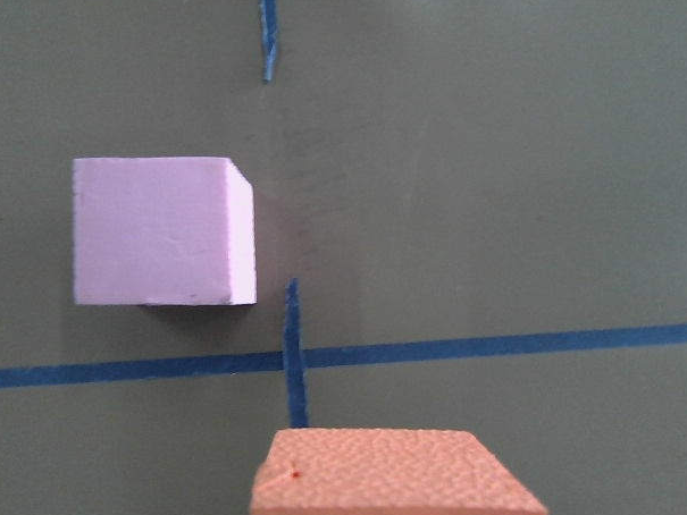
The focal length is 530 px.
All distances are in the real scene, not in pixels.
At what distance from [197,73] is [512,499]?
0.26 m

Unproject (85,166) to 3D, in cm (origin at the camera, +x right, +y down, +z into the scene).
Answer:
(-10.4, -3.7, 21.2)

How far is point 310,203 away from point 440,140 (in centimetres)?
7.5

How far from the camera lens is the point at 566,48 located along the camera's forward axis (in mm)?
281

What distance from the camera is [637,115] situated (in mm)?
278

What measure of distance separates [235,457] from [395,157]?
173 millimetres

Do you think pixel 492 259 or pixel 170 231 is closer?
pixel 170 231

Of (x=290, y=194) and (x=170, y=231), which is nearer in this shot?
(x=170, y=231)

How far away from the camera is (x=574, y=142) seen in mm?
277

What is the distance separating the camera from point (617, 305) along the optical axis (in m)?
0.27

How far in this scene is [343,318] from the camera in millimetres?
268

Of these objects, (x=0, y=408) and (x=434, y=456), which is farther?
(x=0, y=408)

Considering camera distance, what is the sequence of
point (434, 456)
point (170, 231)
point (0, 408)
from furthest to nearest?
1. point (0, 408)
2. point (170, 231)
3. point (434, 456)

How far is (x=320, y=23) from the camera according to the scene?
0.28 meters

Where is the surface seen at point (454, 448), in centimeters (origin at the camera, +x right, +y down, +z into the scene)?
(2.5, 4.2, 11.7)

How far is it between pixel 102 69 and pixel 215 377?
172mm

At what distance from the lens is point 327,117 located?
0.909 ft

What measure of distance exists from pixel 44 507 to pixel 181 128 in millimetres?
203

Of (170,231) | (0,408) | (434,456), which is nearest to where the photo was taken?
(434,456)

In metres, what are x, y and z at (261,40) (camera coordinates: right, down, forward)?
(-0.043, -0.115, 0.280)

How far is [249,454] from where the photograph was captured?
0.858 ft

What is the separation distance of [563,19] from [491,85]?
54 millimetres

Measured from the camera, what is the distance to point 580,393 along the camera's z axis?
266 mm
